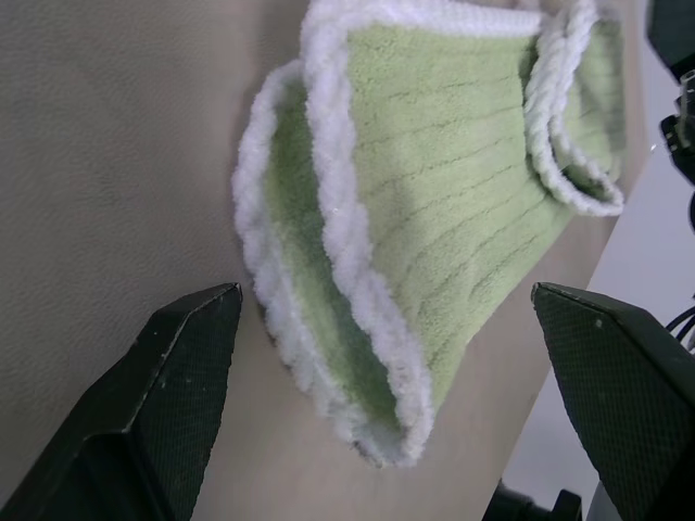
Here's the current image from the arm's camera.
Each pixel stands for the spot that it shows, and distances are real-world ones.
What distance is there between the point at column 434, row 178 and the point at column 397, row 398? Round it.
about 3 inches
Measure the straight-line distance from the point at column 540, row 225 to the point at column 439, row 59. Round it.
about 4 inches
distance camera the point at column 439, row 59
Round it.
about 5 inches
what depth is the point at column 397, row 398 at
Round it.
about 4 inches
